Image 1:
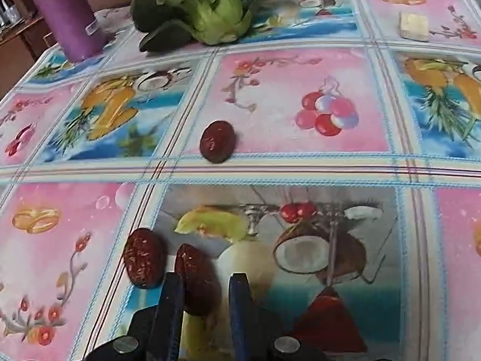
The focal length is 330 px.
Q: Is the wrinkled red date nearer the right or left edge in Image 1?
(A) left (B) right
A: (A) left
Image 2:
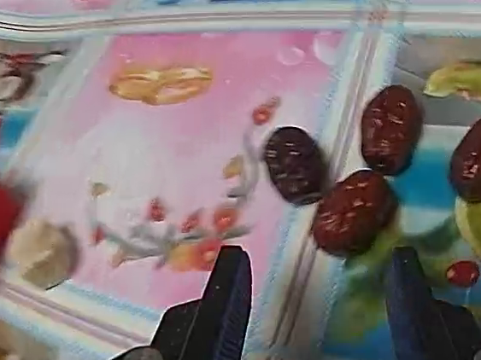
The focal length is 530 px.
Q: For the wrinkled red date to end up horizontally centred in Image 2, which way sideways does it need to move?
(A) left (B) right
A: (A) left
